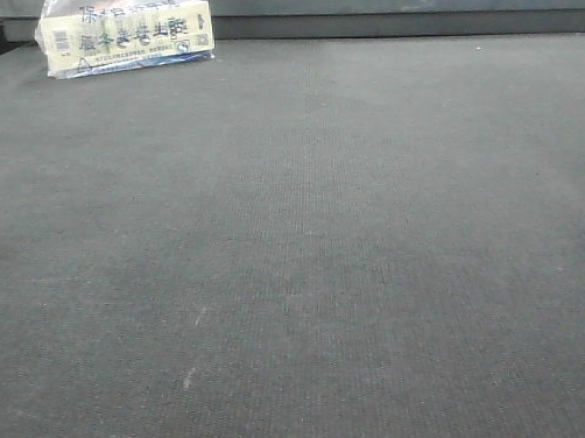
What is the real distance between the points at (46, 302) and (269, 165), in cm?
23.2
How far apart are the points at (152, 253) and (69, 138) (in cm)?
27.4
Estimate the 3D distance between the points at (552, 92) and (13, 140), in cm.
60.5
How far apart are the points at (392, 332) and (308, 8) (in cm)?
82.2
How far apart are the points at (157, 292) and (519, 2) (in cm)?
90.3
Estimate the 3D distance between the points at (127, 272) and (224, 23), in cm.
77.4
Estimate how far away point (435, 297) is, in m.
0.32
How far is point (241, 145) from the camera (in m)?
0.55
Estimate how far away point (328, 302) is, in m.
0.32
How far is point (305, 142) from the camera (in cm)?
55.6
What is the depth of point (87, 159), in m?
0.52
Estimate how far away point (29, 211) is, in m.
0.43
